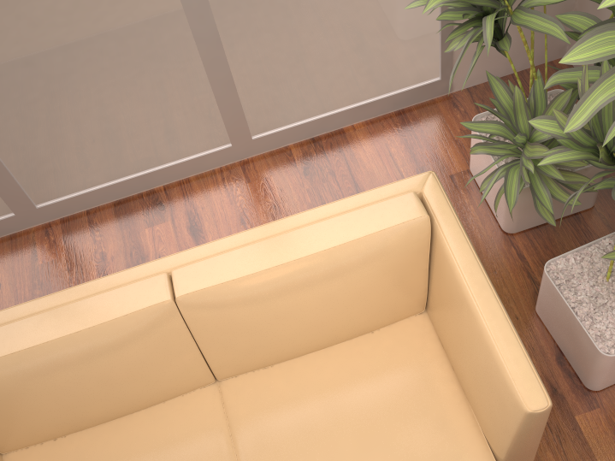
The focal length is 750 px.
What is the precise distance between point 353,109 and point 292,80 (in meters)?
0.37

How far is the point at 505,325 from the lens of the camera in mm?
2055

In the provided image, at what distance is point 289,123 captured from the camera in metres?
3.51

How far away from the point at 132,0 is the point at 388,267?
1.38 metres

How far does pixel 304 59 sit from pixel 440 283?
1.33 meters

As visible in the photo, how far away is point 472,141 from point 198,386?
5.10 feet

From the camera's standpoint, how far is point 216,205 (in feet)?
11.4

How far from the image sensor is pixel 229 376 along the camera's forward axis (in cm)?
253

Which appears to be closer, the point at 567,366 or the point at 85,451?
the point at 85,451

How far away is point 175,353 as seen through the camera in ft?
7.75

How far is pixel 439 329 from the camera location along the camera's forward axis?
2.48 m

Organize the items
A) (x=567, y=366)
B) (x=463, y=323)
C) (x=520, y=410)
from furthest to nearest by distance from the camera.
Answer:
(x=567, y=366)
(x=463, y=323)
(x=520, y=410)

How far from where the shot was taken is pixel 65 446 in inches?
97.5

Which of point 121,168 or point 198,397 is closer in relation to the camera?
point 198,397

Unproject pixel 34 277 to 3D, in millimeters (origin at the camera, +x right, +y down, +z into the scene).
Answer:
(-1212, 212, 3404)

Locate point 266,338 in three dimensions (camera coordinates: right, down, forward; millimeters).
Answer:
(-131, 344, 2398)

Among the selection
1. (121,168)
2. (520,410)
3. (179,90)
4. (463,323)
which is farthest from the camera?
(121,168)

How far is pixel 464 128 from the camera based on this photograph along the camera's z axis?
3.53 meters

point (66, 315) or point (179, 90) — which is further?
point (179, 90)

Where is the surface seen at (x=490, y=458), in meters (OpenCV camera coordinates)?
(0.56, 0.70, 2.24)

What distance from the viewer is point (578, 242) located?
3.08 metres

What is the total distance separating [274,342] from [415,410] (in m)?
0.50

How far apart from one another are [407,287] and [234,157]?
1418 mm
